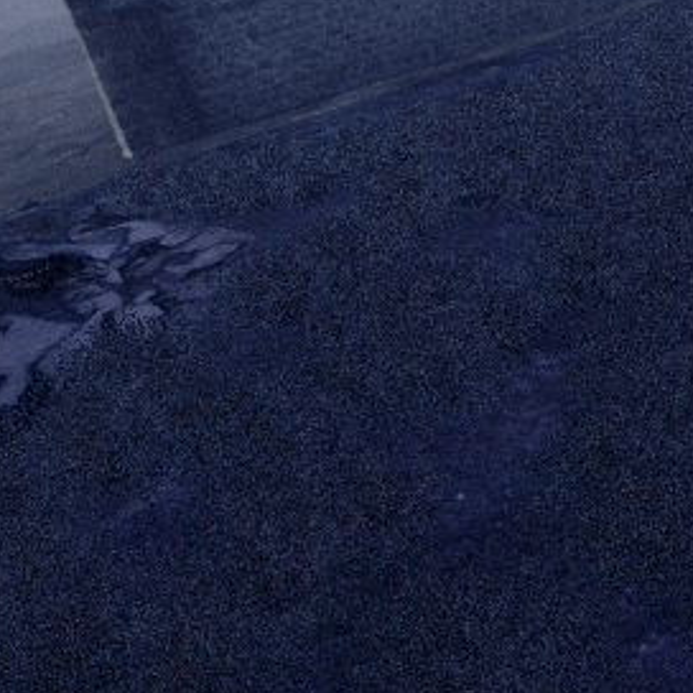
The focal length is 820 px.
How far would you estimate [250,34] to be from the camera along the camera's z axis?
15.1 metres

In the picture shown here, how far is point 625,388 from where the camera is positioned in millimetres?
4915

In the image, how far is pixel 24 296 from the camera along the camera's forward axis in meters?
9.41

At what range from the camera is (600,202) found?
7090 millimetres

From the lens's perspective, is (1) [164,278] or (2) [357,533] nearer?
(2) [357,533]

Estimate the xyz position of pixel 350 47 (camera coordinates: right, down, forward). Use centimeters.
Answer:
(15, -582, 1554)

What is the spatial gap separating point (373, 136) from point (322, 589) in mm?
8322

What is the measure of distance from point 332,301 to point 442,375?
163 centimetres

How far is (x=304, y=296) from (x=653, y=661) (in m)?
4.96

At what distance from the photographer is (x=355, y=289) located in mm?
7537

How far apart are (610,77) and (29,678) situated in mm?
10184

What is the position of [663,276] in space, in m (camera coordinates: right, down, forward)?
(2.52, -0.55, 6.07)

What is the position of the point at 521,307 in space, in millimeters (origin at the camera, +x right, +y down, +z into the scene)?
(1429, -328, 6402)

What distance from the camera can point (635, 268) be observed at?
6.06 meters

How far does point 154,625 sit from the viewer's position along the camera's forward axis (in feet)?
15.1

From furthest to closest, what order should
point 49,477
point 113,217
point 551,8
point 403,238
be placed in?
point 551,8 → point 113,217 → point 403,238 → point 49,477

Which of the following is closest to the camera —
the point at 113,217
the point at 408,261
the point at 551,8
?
the point at 408,261

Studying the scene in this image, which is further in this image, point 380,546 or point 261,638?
point 380,546

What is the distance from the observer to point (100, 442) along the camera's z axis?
6258 mm

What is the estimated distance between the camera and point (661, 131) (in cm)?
867

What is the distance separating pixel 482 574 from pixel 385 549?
540mm

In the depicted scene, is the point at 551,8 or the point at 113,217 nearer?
the point at 113,217

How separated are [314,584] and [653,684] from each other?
179cm
